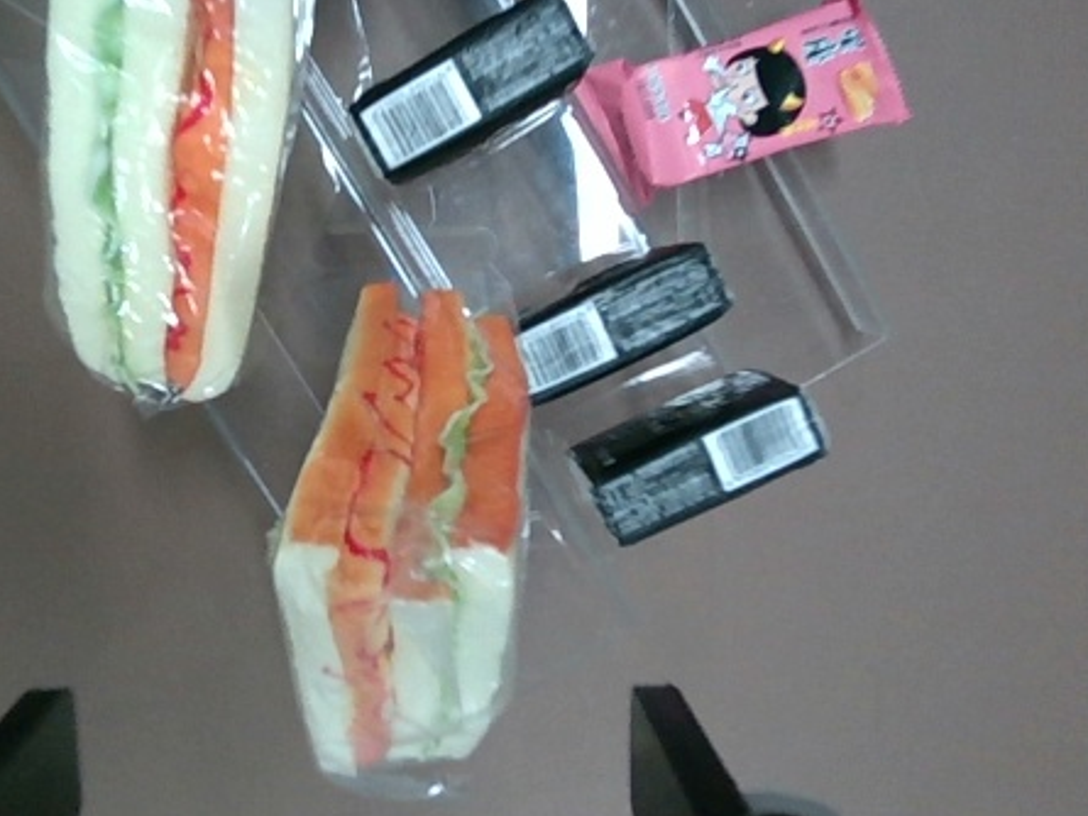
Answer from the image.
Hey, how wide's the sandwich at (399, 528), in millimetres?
48
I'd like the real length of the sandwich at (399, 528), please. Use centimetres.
13.5
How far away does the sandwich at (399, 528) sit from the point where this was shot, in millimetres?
190
